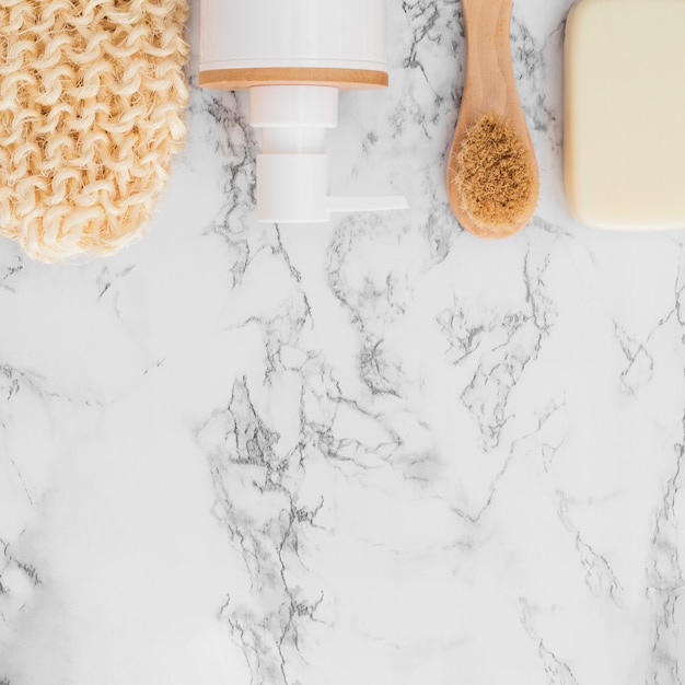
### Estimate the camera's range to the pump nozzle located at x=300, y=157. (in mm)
Around 448mm.

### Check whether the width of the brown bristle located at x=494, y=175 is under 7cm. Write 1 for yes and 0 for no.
1

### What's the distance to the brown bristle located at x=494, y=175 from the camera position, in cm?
Approximately 46.1cm.

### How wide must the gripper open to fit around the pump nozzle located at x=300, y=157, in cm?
About 3.4cm.

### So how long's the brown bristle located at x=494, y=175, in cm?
Roughly 4.6cm at its longest.

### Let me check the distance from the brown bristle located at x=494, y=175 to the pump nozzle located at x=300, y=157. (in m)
The distance is about 0.074m.

